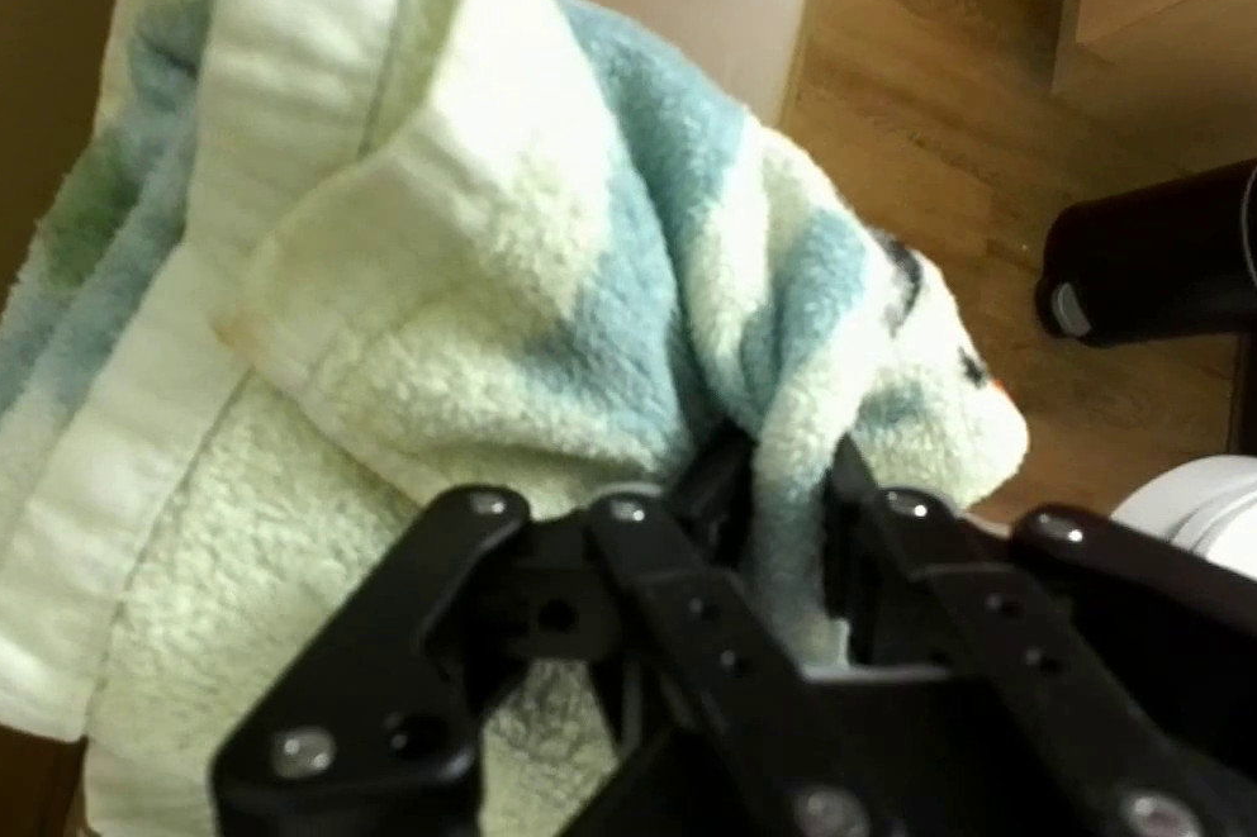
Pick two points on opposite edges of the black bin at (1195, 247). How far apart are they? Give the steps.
Real size ~ 19.0 cm
Edges: (1201, 173), (1214, 334)
Size in pixels = sqrt((1214 - 1201)**2 + (334 - 173)**2) = 162 px
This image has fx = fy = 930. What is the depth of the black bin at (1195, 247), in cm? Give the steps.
Depth = focal length * real size / size in pixels = 930 * 19.0 / 162 = 109.1 cm
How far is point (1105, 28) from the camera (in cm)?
112.7
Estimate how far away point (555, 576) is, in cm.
12.1
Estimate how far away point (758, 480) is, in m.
0.145
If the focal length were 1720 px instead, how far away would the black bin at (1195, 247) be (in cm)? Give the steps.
Depth = focal length * real size / size in pixels = 1720 * 19.0 / 162 = 201.7 cm
